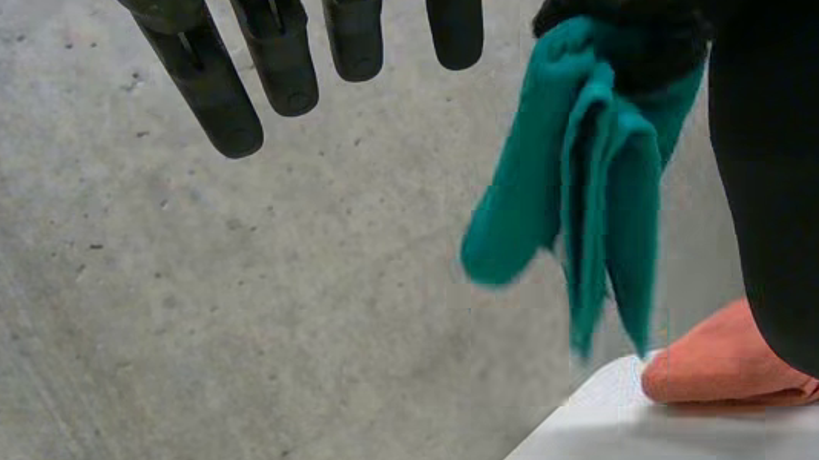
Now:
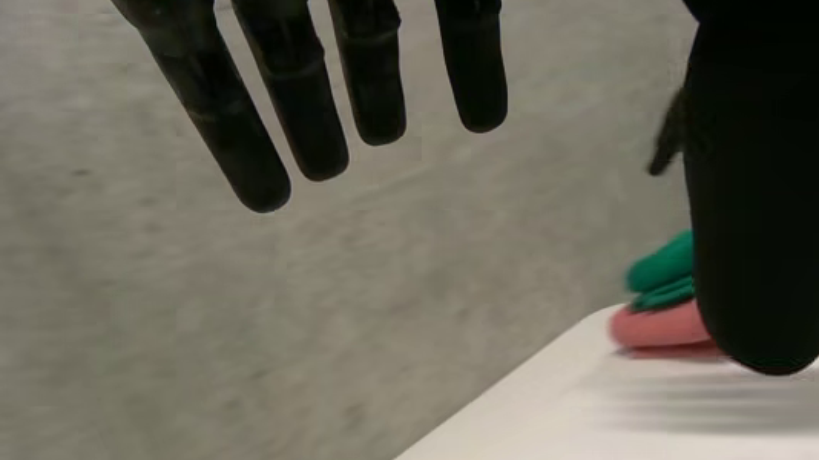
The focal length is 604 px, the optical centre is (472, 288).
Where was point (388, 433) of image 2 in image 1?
out of view
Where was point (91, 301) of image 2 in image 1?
[108, 385]
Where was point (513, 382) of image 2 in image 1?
[540, 442]
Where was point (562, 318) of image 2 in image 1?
[578, 370]
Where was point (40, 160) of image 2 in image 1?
[52, 234]
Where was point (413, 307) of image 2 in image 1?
[436, 369]
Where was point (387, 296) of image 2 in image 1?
[410, 359]
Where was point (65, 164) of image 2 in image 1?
[78, 238]
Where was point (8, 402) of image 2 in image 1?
out of view
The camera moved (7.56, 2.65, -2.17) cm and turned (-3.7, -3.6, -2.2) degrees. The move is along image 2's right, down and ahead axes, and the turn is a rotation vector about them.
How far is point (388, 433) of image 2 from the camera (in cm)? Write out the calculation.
Match in image 1: out of view, so can't triangulate
Estimated depth ~ 72.7 cm
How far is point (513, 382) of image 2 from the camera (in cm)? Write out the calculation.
Match in image 1: (540, 442)
Lens distortion: small
With the camera's turn undone = (540, 442) rotated by (3.7, 3.6, 2.2) degrees = (572, 405)
Parallax in x = 572 - 513 = 59 px
Pixels from centre = 572 - 472 = 100 px
Depth = (focal length * move right - pixels from centre * move ahead) / parallax = (604 * 7.56 - 100 * (-2.17)) / 59 = (4566.24 - (-217)) / 59 = 4783.24 / 59 = 81.1 cm
